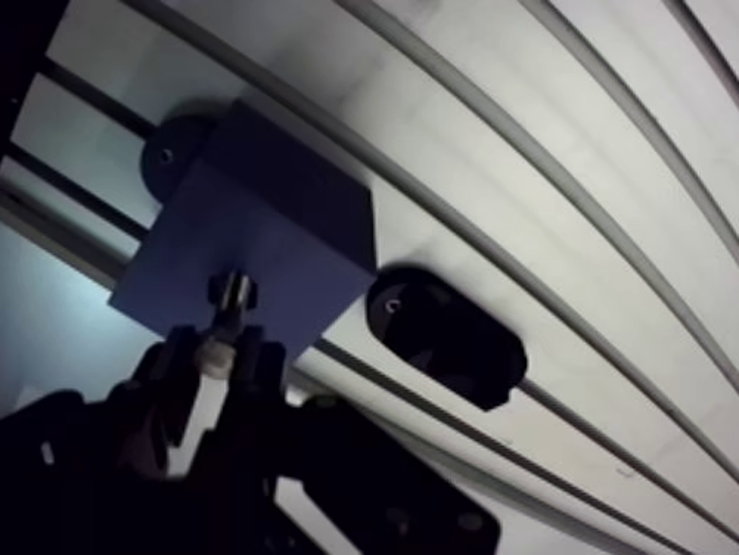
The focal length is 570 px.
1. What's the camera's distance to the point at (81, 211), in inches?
10 in.
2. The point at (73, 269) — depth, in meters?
0.26 m.
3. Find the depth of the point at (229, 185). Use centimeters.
18 cm.
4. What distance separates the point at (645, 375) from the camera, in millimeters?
341 mm.
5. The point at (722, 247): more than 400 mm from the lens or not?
No.
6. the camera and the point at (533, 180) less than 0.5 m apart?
Yes.
